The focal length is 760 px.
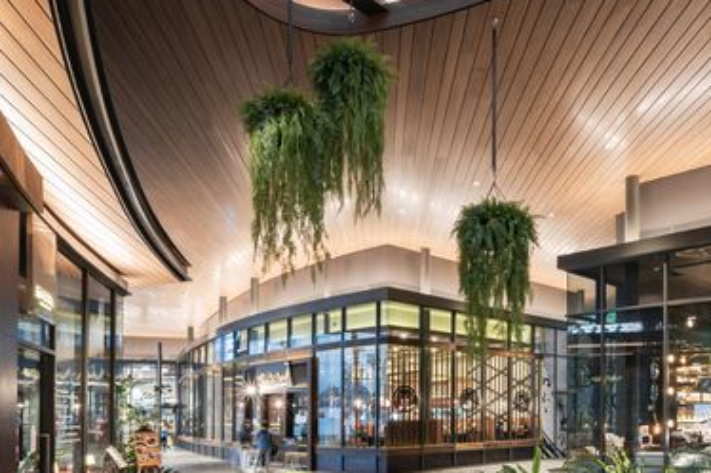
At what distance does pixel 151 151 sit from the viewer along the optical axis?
9.31m

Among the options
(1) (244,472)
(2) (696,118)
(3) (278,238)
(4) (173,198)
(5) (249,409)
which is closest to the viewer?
(3) (278,238)

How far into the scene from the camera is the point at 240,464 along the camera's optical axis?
20.3 metres

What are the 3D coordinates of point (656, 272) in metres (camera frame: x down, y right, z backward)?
(0.60, 5.01, -12.22)

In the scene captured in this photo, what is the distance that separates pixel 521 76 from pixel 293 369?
44.1 ft

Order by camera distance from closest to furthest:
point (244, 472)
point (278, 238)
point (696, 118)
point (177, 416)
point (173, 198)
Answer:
point (278, 238), point (696, 118), point (173, 198), point (244, 472), point (177, 416)

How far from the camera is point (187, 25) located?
6.53 meters

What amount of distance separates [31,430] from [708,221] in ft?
32.9

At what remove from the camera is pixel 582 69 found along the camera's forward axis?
818cm

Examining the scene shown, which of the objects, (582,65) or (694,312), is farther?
(694,312)

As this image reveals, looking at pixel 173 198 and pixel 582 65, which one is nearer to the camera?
pixel 582 65

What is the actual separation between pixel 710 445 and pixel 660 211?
12.6 ft

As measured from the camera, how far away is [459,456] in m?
18.6

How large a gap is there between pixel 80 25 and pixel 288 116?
1.36 meters

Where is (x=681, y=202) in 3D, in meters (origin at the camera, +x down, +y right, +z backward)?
(-0.57, 5.47, -12.28)

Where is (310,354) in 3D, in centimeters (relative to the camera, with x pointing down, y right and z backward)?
(293, -107, -1929)

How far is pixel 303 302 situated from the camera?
777 inches

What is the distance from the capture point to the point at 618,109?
9244 mm

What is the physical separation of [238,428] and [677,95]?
1746cm

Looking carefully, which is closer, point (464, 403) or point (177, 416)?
point (464, 403)

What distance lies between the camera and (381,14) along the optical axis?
7.39m

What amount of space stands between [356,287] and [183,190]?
26.5ft

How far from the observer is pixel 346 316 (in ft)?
60.7
